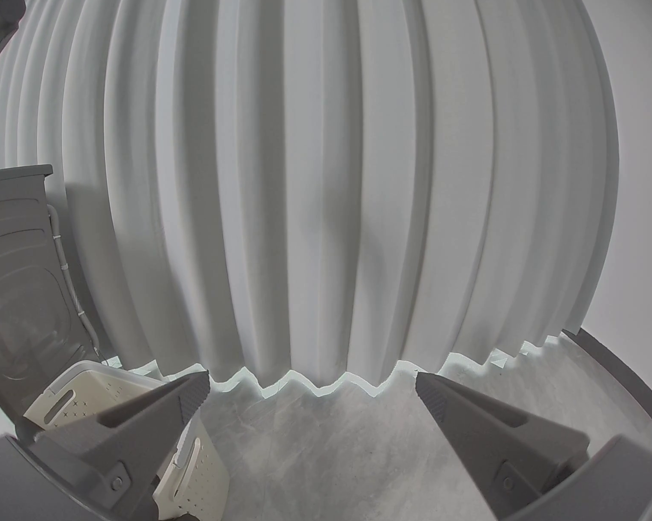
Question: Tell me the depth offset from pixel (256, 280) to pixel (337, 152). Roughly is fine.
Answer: approx. -8 cm

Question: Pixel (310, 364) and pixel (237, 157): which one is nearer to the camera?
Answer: pixel (237, 157)

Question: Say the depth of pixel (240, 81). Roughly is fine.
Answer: approx. 41 cm

